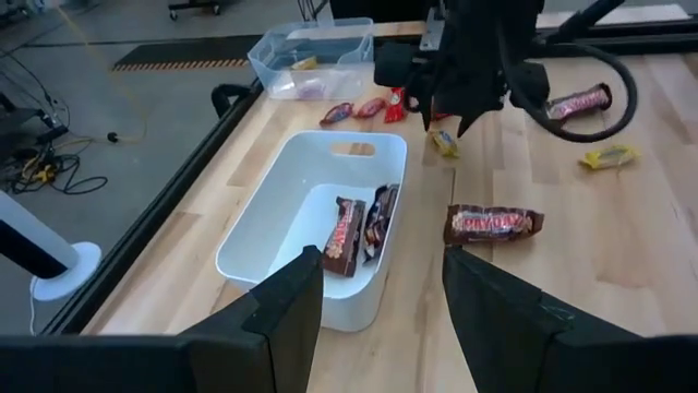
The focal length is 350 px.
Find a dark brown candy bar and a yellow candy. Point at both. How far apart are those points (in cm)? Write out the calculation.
Dark brown candy bar: at (476, 223), depth ≈ 35.1 cm
Yellow candy: at (612, 157), depth ≈ 39.7 cm
Difference across the image ≈ 18.7 cm
Depth difference = 39.7 - 35.1 = 4.6 cm
Distance = sqrt(difference across the image^2 + depth difference^2) = sqrt(18.7^2 + 4.6^2) = 19.3 cm
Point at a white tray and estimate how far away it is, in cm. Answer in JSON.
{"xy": [287, 219], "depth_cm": 40.9}
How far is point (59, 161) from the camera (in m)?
2.235
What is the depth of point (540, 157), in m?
0.430
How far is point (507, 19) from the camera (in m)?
0.261
